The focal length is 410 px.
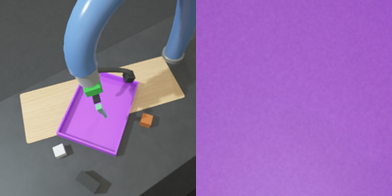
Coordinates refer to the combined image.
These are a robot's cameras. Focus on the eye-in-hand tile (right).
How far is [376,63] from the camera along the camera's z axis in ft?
0.698

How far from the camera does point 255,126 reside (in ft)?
0.709

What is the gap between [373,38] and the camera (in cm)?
20.8

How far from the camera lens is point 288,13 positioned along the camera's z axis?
0.197m

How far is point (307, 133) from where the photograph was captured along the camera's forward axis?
0.728ft

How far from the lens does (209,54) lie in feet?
0.653
